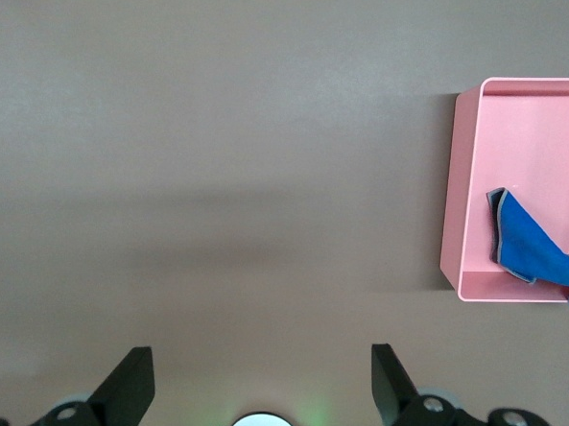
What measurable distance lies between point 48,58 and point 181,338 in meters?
0.533

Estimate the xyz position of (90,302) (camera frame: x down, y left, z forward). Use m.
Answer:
(0.168, 0.362, 0.692)

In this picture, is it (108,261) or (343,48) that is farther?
(108,261)

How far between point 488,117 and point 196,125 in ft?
1.561

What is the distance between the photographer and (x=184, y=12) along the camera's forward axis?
1.895 feet

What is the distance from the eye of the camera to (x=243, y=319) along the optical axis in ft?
2.252

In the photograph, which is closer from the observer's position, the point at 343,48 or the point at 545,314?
the point at 343,48

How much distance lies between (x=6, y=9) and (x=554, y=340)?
1.093 meters

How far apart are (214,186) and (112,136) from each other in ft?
0.619

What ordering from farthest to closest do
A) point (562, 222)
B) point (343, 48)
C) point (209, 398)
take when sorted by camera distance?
1. point (209, 398)
2. point (562, 222)
3. point (343, 48)

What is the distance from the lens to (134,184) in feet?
2.099

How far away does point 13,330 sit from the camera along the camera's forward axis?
71.2 cm

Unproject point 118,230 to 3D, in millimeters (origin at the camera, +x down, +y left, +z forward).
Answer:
(31, 294, 659)

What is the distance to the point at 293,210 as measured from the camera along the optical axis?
25.17 inches

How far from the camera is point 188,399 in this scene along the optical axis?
0.729 meters

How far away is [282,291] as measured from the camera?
0.672m

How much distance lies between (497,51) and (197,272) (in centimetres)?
61.7

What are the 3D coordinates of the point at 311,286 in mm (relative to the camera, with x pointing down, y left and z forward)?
(132, -49, 668)

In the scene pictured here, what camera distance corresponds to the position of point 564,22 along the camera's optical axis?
561 millimetres

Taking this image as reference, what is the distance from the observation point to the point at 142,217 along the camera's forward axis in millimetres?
652

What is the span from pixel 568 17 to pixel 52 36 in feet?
2.643

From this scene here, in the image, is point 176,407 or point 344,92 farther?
point 176,407

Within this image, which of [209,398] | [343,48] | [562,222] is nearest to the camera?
[343,48]
